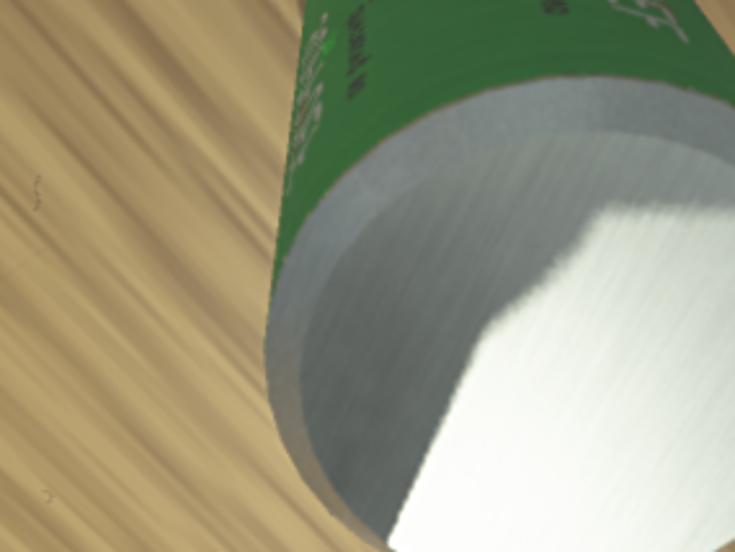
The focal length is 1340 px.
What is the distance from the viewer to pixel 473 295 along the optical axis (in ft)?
0.451

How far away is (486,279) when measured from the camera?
0.137 m

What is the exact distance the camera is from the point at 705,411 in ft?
0.474

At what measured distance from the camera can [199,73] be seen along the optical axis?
10.01 inches

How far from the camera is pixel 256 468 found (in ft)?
0.977

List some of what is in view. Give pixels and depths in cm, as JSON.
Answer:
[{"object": "can", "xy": [545, 246], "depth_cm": 13.5}]

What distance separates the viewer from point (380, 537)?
0.152 meters

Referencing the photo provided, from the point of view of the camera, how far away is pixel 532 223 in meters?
0.134
